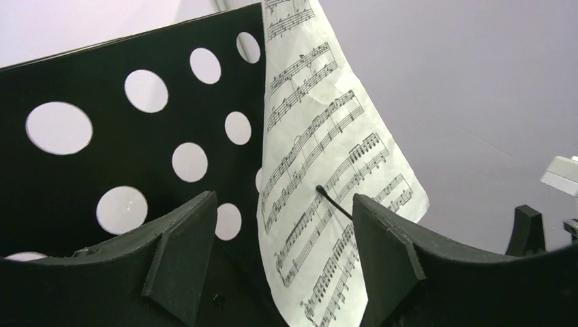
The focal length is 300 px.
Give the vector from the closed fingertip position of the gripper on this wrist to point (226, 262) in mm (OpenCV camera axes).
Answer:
(-35, 40, 26)

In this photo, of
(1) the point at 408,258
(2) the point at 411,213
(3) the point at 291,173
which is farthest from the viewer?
(2) the point at 411,213

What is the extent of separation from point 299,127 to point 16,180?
0.171 meters

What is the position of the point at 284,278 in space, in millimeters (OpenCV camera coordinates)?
(-3, 80, 206)

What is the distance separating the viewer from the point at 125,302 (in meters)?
0.067

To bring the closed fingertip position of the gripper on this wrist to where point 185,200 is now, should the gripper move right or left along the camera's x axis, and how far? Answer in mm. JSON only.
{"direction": "left", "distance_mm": 53}

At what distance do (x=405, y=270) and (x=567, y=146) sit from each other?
620 mm

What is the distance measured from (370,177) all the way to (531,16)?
408 millimetres

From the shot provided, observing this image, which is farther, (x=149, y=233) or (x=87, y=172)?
(x=87, y=172)

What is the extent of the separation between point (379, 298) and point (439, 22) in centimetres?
56.6

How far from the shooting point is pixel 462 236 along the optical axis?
0.720m

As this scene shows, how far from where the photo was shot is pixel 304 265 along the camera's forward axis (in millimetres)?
226

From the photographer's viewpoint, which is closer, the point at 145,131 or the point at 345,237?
the point at 145,131

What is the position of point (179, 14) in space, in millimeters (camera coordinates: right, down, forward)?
(-219, -303, 586)

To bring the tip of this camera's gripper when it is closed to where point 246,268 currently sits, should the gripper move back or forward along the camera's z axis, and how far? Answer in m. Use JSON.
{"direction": "forward", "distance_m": 0.037}

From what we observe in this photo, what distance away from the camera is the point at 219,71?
0.605ft

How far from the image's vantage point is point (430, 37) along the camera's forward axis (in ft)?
1.768

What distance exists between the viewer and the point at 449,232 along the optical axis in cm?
73.6

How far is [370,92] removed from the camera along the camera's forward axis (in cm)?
66.0

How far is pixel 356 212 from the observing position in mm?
141

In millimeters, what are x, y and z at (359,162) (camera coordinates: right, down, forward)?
(70, -3, 291)

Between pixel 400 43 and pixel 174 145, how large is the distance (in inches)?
21.77

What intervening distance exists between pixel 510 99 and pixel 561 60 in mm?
84

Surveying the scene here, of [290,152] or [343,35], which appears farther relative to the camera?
[343,35]

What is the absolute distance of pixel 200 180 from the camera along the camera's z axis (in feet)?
0.547

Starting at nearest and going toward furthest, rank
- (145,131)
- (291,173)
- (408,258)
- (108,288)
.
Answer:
(108,288) < (408,258) < (145,131) < (291,173)

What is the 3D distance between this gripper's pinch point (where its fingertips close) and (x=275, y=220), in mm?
49
